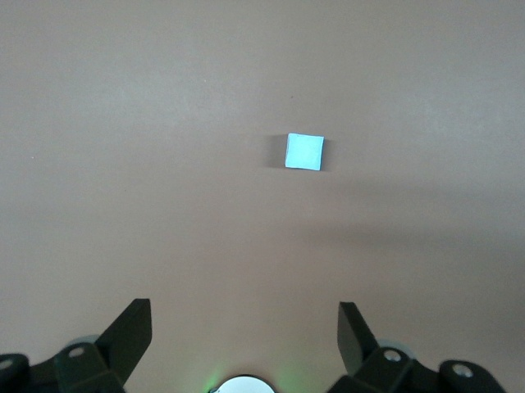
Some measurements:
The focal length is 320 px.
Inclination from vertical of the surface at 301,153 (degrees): 89°
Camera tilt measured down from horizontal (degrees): 80°
